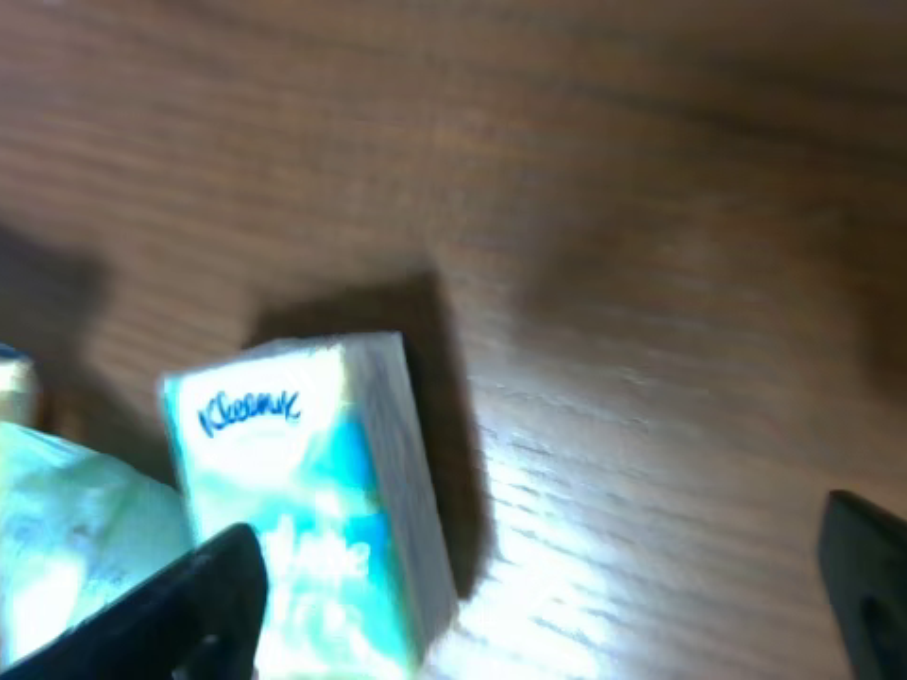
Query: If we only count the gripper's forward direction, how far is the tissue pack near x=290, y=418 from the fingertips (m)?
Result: 0.039 m
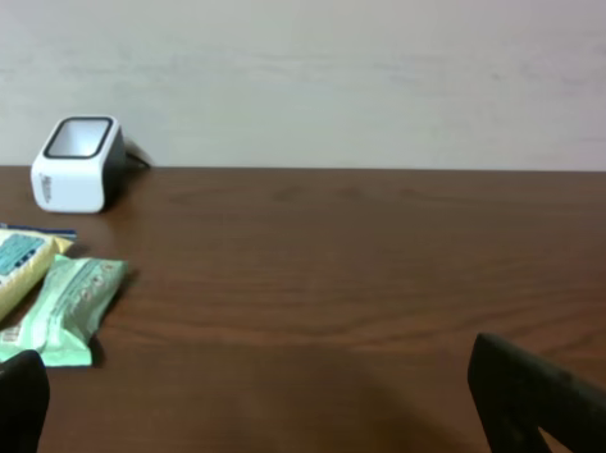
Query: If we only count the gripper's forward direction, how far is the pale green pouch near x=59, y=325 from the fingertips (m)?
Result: 0.158 m
